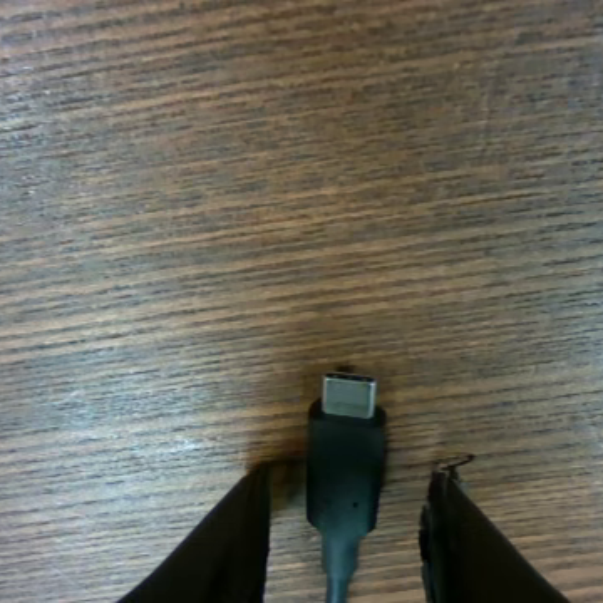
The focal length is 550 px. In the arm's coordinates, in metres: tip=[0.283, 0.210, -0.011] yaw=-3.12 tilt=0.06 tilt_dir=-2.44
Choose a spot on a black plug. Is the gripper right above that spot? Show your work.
Black plug: at (347, 438)
Going straight down, the gripper lands at: (346, 500)
Error right in the picture ≈ -0.001 m
Error up in the picture ≈ 0.016 m
Picture right, in the arm's axes = (cos(yaw), sin(yaw)) = (cos(-3.12), sin(-3.12)) = (-1.000, -0.022)
Picture up, in the arm's axes = (-sin(yaw), cos(yaw)) = (0.022, -1.000)
Move = error right × picture right + error up × picture up = -0.001 × (-1.000, -0.022) + 0.016 × (0.022, -1.000) = (0.001, -0.016) m
Target = tip + move = (0.283, 0.210) + (0.001, -0.016) = (0.284, 0.194) m
Length of the move = √(0.001² + (-0.016)²) = 0.016 m
Lined up (within 0.02 m)? 0.016 < 0.02, so yes
